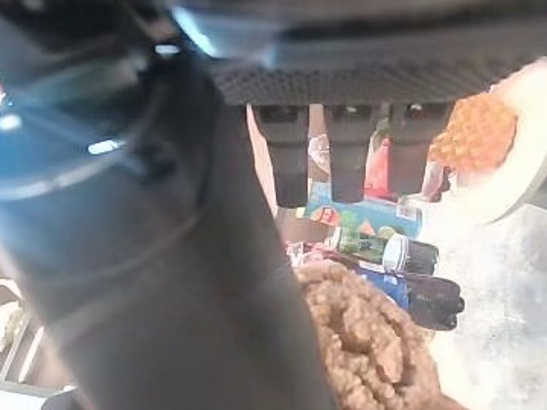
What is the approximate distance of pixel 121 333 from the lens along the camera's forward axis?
0.064m

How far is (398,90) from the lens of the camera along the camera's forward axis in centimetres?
7.5

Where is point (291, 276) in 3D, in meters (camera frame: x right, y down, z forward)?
(0.003, 0.012, 0.079)

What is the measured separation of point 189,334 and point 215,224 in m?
0.017

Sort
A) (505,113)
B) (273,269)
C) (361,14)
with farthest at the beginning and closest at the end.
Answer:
(505,113), (273,269), (361,14)

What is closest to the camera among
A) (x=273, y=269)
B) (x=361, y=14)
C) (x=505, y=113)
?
(x=361, y=14)

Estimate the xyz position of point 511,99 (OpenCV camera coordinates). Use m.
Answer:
(0.275, -0.121, 0.517)

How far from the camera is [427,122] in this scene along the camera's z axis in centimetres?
11.6

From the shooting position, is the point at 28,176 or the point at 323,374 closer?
the point at 28,176

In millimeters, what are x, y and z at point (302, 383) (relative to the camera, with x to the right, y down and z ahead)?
(5, 32, 79)

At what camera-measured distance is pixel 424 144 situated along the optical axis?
5.03 inches

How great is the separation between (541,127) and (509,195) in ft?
0.243

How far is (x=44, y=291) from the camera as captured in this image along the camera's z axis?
61mm

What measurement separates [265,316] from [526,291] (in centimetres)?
90.1

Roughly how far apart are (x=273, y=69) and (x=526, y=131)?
489 mm

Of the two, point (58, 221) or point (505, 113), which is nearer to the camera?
point (58, 221)

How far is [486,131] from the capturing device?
0.494 m

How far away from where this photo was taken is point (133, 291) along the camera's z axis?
62 mm

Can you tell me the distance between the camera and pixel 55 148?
5.5 centimetres

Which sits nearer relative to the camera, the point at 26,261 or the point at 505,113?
the point at 26,261

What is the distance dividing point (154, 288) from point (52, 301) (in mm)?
13

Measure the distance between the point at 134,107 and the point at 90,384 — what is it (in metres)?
0.041

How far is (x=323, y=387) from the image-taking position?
0.284 feet
